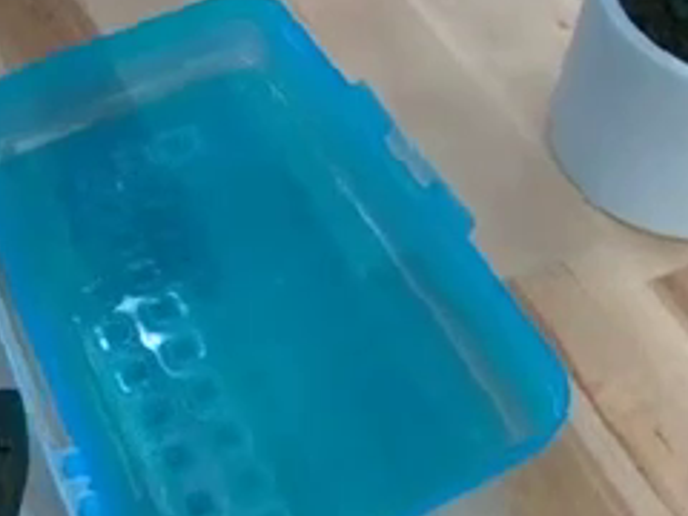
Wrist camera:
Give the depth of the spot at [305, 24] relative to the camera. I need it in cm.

41.5cm

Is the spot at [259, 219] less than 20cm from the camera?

no

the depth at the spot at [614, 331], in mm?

323mm

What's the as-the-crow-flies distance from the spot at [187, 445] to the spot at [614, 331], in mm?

150mm

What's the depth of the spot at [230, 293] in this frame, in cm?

32.3cm

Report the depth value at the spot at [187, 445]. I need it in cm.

28.9cm

